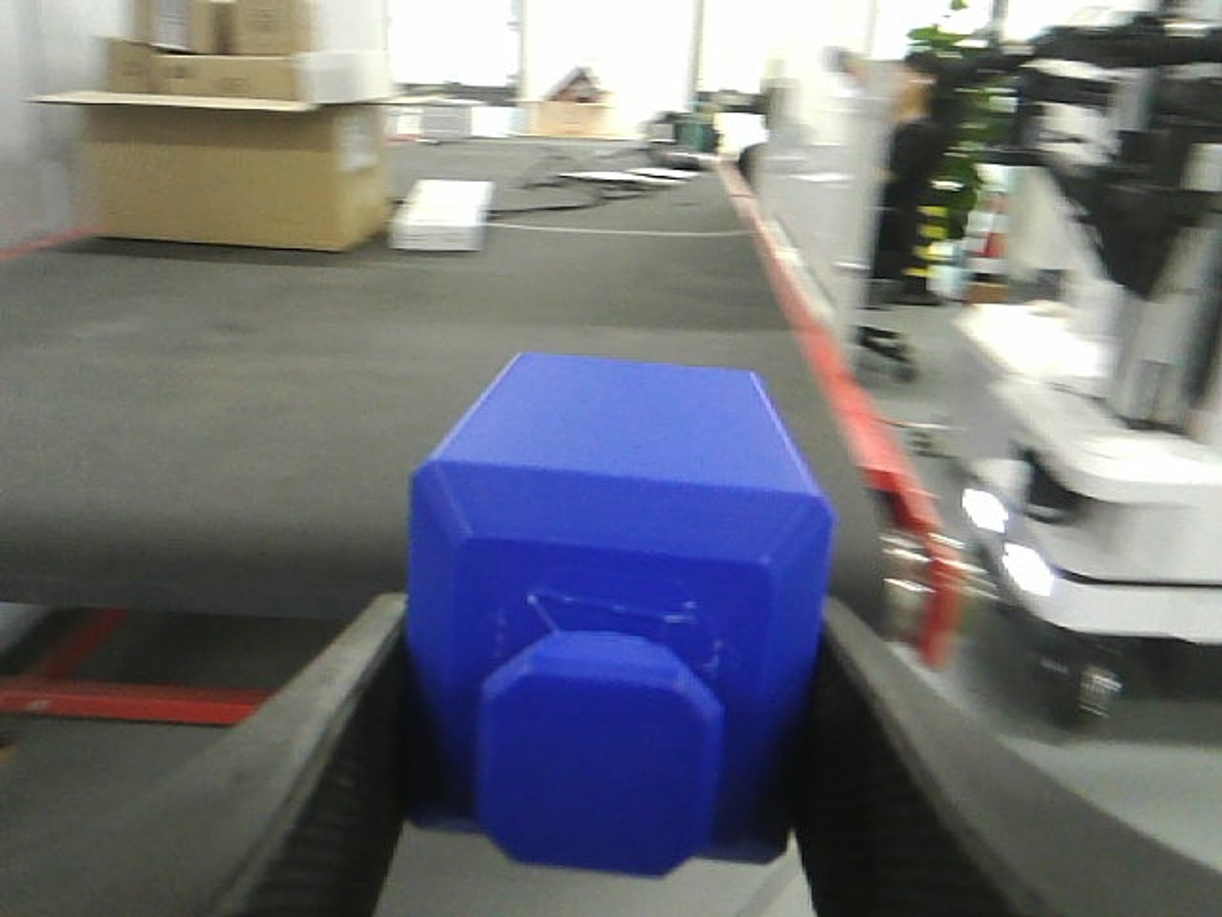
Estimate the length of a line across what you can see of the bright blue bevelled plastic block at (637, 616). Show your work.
Actual span ≈ 4.5 cm
Opposite edges: (411, 598), (818, 632)
Span in the image = √((818 - 411)² + (632 - 598)²) = 408 px
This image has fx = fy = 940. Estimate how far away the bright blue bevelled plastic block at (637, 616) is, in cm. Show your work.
Depth = focal length · actual span / span in the image = 940 · 4.5 / 408 = 10.4 cm
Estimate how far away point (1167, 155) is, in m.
1.486
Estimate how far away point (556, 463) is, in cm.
10.5
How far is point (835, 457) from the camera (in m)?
0.849
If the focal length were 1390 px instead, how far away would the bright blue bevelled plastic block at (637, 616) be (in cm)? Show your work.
Depth = focal length · actual span / span in the image = 1390 · 4.5 / 408 = 15.3 cm
